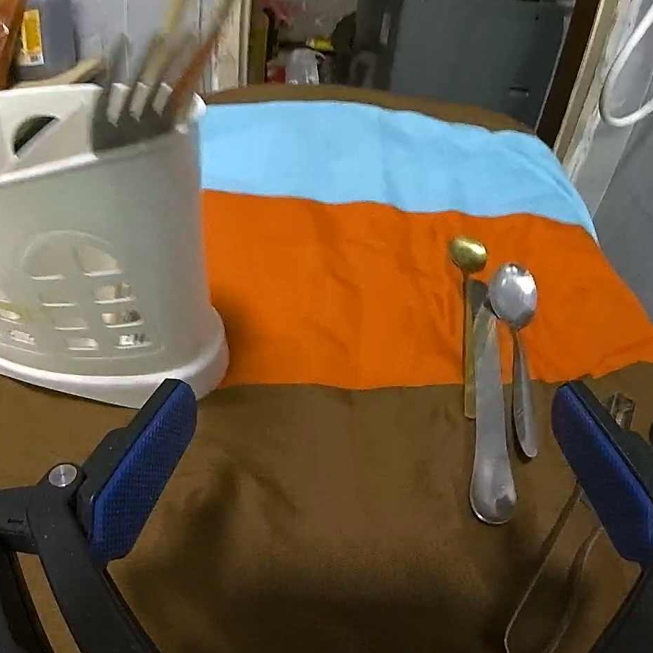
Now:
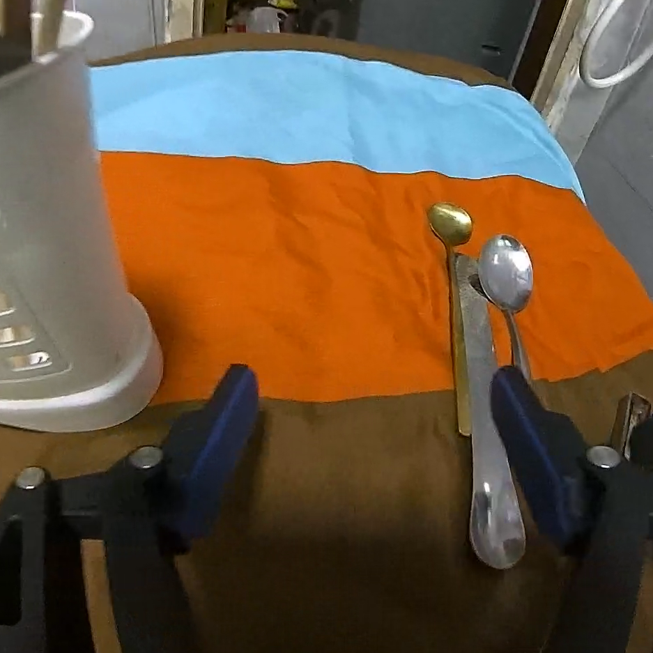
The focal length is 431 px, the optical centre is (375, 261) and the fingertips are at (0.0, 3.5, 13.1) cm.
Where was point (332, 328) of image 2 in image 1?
[365, 334]
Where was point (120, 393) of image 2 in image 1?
[199, 374]
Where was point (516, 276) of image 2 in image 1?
[522, 297]
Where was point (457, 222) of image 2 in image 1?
[474, 253]
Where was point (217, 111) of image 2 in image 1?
[270, 156]
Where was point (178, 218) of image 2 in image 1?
[240, 245]
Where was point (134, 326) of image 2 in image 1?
[212, 323]
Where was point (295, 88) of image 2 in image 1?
[336, 136]
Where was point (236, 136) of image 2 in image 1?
[288, 178]
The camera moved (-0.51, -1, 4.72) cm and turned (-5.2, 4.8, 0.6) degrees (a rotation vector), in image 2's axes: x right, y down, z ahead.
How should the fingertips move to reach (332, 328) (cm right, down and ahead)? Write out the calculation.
In image 1: (365, 334)
Lens distortion: small
Without the rotation = (365, 334) rotated by (5.2, -4.8, -0.6) degrees = (330, 295)
Disparity in y = 295 - 328 = -33 px
Pixels from centre = 295 - 261 = 34 px
Depth = (focal length * move down - pixels from centre * move ahead) / disparity = (431 * (-1) - 34 * 4.72) / (-33) = (-431 - 160.48) / (-33) = -591.48 / (-33) = 17.9 cm
Right of the camera = (x - centre x) * depth / focal length = (332 - 375) * 17.9 / 431 = -1.8 cm
Down from the camera = (y - centre y) * depth / focal length = (328 - 261) * 17.9 / 431 = 2.8 cm
From the fingertips = (right, down, depth) - fingertips = (-1.8, 2.8, 17.9) - (0.0, 3.5, 13.1) = (-1.8, -0.7, 4.8) cm
Between the fingers? no
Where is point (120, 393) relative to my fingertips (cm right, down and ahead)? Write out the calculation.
In image 1: (199, 374)
Lens distortion: too large to triangulate
Depth by eye ~ 12.5 cm
Right of the camera ~ -8.8 cm
Down from the camera ~ 4.6 cm
From the fingertips = (right, down, depth) - fingertips = (-8.8, 4.6, 12.5) - (0.0, 3.5, 13.1) = (-8.8, 1.1, -0.6) cm
Between the fingers? no
